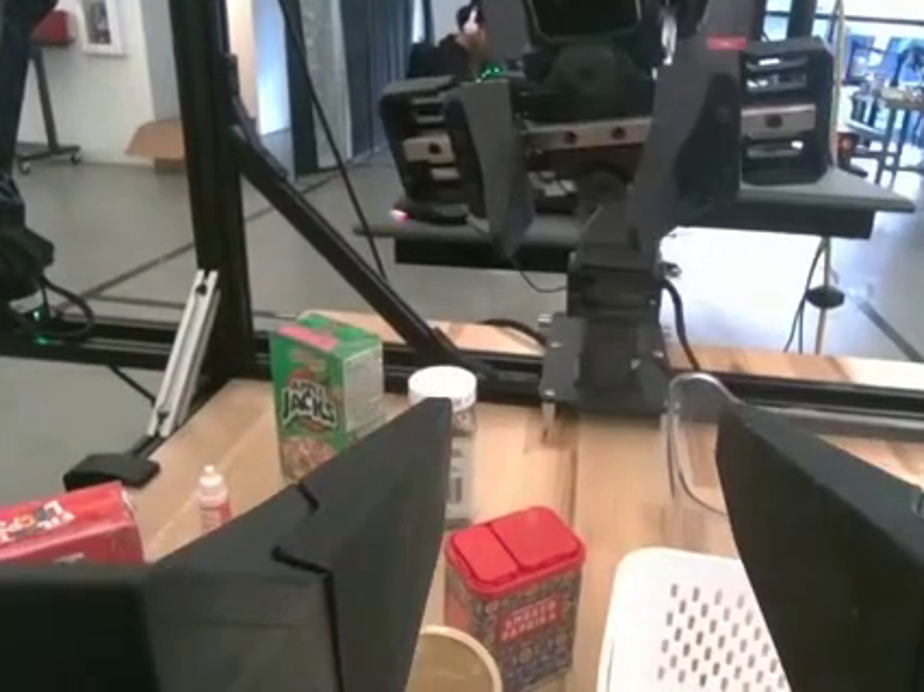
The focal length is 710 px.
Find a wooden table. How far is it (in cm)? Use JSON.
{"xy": [235, 432], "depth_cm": 58.7}
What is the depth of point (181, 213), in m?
4.31
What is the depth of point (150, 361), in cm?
68.0
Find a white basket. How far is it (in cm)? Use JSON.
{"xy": [699, 628], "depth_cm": 36.1}
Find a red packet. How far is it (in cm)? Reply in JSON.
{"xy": [40, 530], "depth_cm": 29.4}
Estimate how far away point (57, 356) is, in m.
0.69
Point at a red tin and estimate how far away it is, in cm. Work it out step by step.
Pixel: (510, 588)
Edge pixels: (447, 598), (578, 598)
Size in the image = 578 − 447 = 131 px
Real size ≈ 6.7 cm
Depth = focal length × real size ÷ size in the image = 710 × 6.7 ÷ 131 = 36.3 cm
